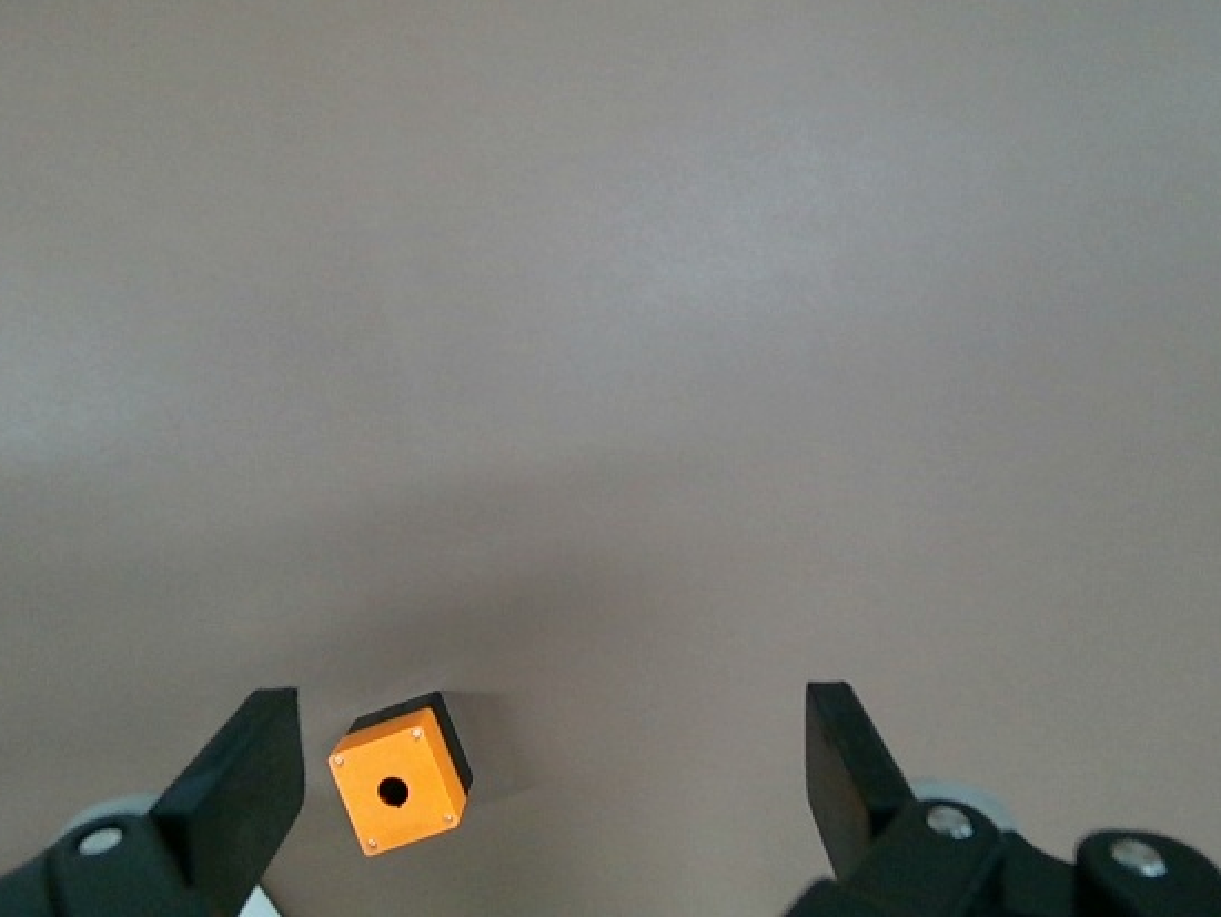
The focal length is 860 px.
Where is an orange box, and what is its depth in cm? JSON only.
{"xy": [400, 771], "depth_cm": 59.8}
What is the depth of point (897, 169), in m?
0.63
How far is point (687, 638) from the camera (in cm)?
65.4
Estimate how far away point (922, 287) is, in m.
0.64
